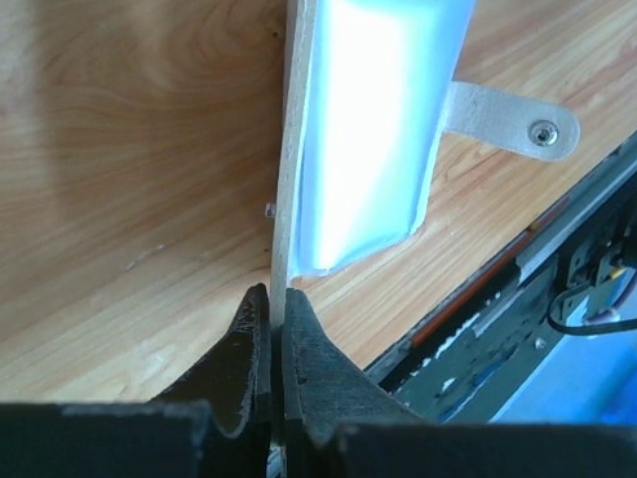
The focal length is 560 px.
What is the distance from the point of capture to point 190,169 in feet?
0.522

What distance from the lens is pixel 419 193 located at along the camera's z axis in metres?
0.215

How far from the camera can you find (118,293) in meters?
0.157

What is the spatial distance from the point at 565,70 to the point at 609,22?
1.88 inches

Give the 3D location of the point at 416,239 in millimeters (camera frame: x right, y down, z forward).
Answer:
(44, 0, 259)

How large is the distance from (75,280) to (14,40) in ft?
0.203

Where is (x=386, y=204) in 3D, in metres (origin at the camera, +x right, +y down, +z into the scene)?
(0.024, -0.012, 0.205)

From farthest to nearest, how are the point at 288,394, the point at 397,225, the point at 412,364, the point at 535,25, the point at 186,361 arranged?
the point at 412,364, the point at 535,25, the point at 397,225, the point at 186,361, the point at 288,394

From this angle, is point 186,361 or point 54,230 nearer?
point 54,230

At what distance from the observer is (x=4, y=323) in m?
0.136

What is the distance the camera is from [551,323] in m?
0.397

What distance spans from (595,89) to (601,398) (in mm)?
450

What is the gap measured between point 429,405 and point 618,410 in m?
0.473

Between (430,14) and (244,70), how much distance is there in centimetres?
6.3

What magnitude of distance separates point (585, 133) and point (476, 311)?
5.16 inches

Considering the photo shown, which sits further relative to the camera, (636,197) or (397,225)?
(636,197)

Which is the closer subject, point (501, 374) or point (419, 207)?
point (419, 207)

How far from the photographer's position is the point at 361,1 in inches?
6.25

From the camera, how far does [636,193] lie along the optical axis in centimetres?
43.9

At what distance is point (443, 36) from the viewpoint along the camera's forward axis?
185 mm

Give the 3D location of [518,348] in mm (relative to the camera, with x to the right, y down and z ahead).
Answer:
(139, 76, 398)

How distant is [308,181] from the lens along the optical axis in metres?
0.178

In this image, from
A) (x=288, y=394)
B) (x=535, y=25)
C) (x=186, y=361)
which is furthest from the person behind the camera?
(x=535, y=25)
